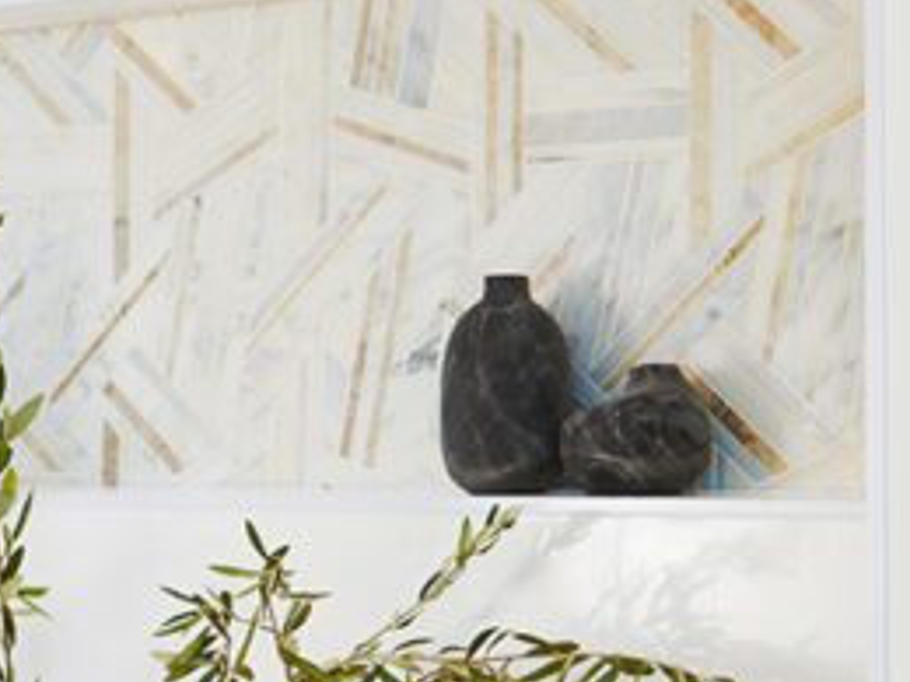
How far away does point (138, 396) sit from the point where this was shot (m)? 2.34
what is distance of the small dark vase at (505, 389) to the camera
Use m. 2.08
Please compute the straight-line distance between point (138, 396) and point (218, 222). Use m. 0.11
